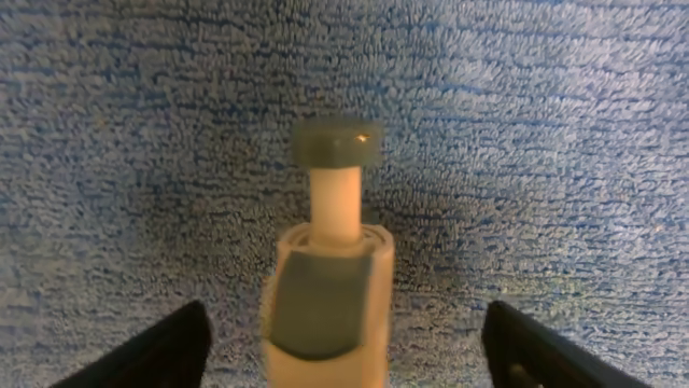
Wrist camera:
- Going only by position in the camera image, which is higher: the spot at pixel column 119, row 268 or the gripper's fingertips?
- the spot at pixel column 119, row 268
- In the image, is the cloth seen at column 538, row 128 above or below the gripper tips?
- above
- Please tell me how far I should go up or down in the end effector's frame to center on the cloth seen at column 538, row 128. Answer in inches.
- 1.9 inches up
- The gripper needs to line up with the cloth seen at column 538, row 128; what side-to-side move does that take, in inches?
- 2.1 inches to the right
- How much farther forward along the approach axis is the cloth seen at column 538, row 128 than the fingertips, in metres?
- 0.025 metres
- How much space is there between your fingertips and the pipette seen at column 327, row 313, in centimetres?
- 1.8 centimetres
